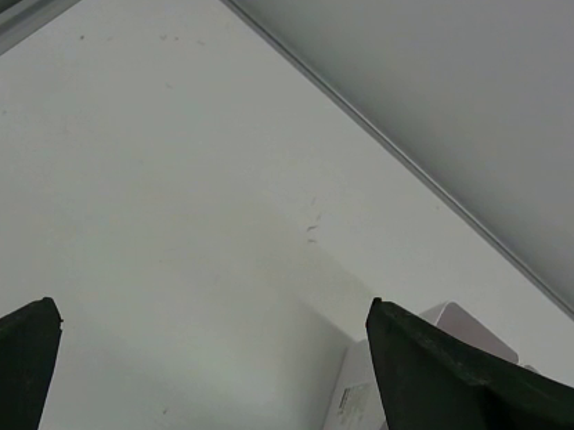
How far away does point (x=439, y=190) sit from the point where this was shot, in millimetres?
825 mm.
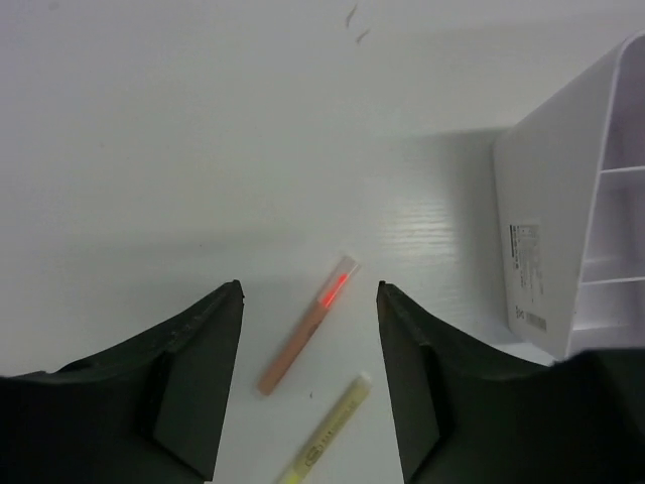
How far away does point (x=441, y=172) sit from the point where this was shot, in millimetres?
279 mm.
